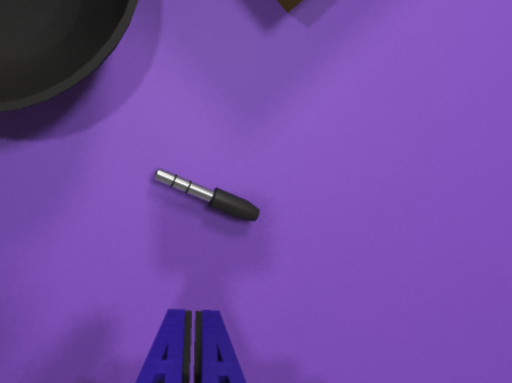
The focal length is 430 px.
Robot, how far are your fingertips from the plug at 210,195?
9.6 centimeters, roughly.
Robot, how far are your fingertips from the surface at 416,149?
17.0 centimeters, roughly.
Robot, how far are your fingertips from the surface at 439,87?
18.9 centimeters, roughly.
